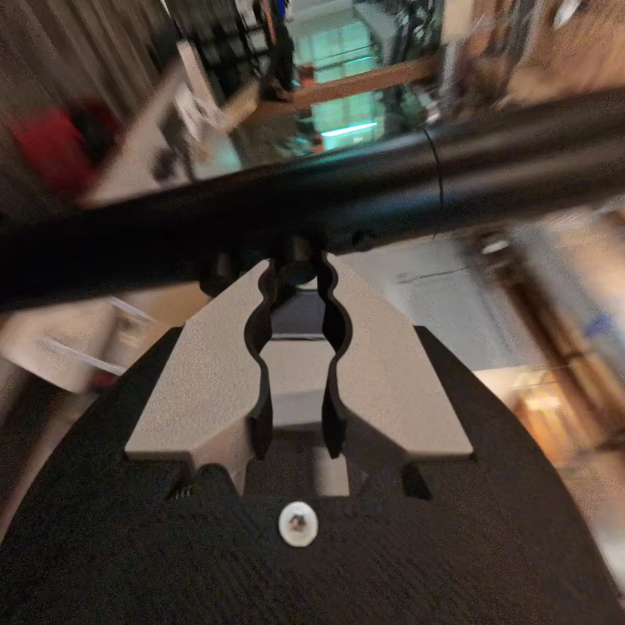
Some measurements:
farther from camera (the spot at pixel <610, 411> vs the spot at pixel <302, 457>):
the spot at pixel <610, 411>
the spot at pixel <446, 63> ↔ the spot at pixel <106, 195> distance:
396 centimetres
camera-to-spot at pixel <235, 190> distance:
14 centimetres
